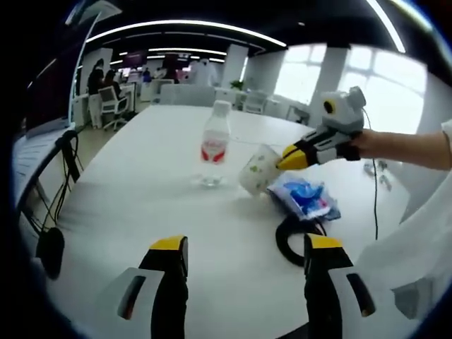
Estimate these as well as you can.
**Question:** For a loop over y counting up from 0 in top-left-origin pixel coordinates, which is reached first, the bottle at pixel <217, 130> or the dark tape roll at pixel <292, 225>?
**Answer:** the bottle

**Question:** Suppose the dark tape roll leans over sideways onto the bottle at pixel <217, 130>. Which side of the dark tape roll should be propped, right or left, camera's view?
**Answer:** left

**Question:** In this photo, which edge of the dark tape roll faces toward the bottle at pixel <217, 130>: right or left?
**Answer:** left

